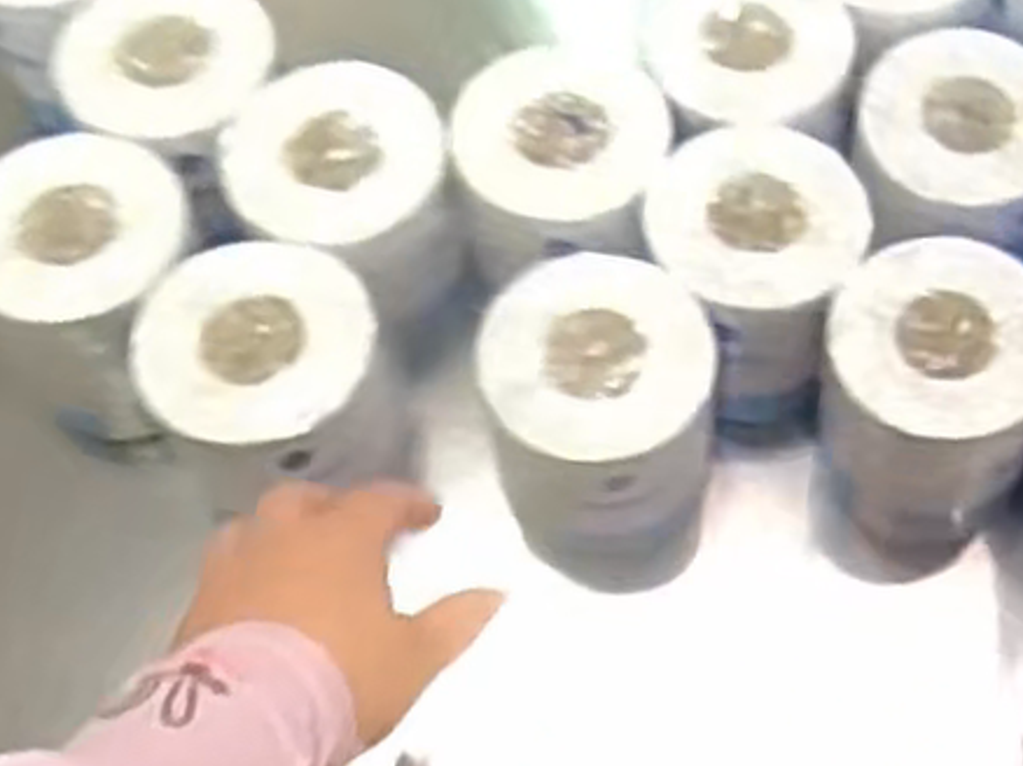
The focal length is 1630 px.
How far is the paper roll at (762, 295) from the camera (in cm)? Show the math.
Endpoints: (756, 125), (756, 429)
True size ~ 14.6 cm
Apparent size = 429 - 125 = 304 px
Distance = focal length * true size / apparent size = 1630 * 14.6 / 304 = 78.3 cm
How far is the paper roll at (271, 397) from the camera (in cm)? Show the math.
Endpoints: (141, 398), (388, 346)
True size ~ 11.4 cm
Apparent size = sqrt((388 - 141)**2 + (398 - 346)**2) = 252 px
Distance = focal length * true size / apparent size = 1630 * 11.4 / 252 = 73.7 cm
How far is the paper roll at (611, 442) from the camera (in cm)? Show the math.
Endpoints: (594, 251), (594, 588)
True size ~ 15.5 cm
Apparent size = 588 - 251 = 337 px
Distance = focal length * true size / apparent size = 1630 * 15.5 / 337 = 75.0 cm
